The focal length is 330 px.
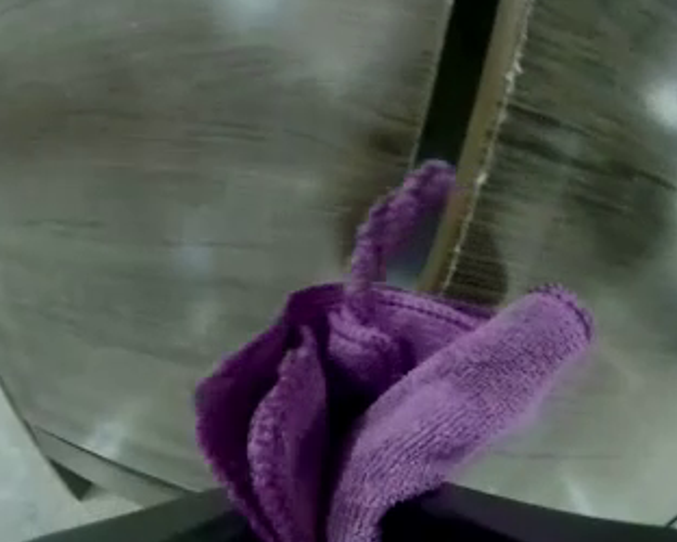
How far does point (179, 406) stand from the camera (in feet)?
0.678

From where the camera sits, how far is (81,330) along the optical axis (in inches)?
7.50

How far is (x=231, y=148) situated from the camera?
0.135 meters

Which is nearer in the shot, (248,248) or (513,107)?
(513,107)

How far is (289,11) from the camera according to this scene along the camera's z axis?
112 millimetres

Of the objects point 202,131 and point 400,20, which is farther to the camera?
point 202,131

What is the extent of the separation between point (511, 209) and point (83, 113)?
0.195m

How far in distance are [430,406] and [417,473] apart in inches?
0.66

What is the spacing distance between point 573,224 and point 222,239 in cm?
14.3

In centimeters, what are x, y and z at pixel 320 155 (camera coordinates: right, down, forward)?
(-0.7, -4.8, 13.3)

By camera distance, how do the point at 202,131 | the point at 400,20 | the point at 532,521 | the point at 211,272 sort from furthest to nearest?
the point at 211,272 → the point at 202,131 → the point at 400,20 → the point at 532,521

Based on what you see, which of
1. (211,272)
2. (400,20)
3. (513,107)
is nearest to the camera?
(513,107)

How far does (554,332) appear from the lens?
7.7 cm

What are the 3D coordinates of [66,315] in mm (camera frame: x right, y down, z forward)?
(-190, 27, 187)

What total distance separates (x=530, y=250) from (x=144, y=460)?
33.7 cm

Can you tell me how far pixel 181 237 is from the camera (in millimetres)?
154

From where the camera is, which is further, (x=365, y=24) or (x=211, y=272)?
(x=211, y=272)

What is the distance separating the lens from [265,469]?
0.067 metres

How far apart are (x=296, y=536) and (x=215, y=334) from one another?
0.419ft

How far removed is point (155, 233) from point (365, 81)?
0.400ft

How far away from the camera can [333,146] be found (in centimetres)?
13.1

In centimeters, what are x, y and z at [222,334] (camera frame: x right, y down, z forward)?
(-6.5, 3.5, 17.4)

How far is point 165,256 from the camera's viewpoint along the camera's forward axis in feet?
0.523
